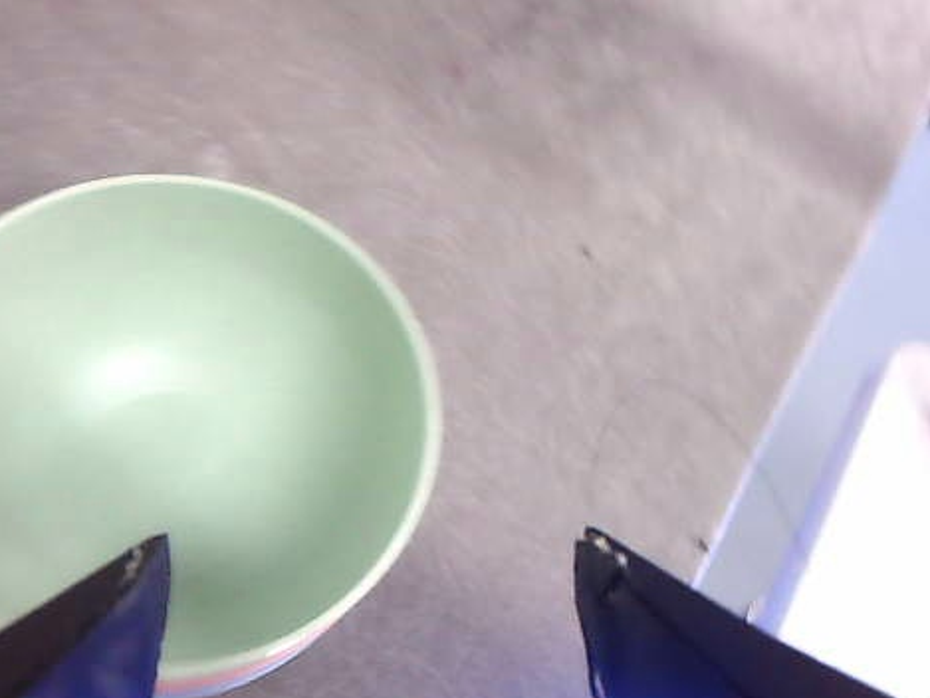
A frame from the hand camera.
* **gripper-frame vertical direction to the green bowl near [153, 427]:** down
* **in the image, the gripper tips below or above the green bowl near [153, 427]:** below
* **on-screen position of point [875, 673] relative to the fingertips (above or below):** below
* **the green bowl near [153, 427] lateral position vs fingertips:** 3.3 inches to the left
